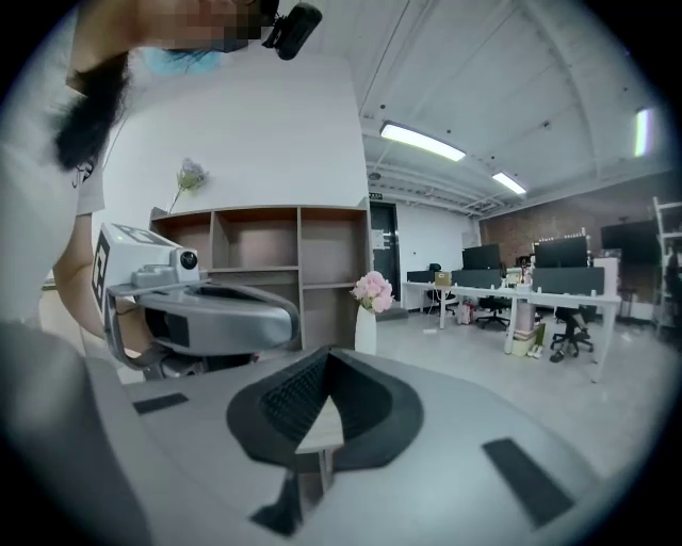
Which is at a greater distance from the camera, the vase at <367, 328> or pixel <483, 230>?
Answer:
Pixel <483, 230>
Please tell me the depth of pixel <350, 125> as seen from the camera. No need to be exact.
Answer:
About 2 feet
Tell me the distance from the camera to pixel <464, 201>. No need to be exact.
Answer:
About 11 feet
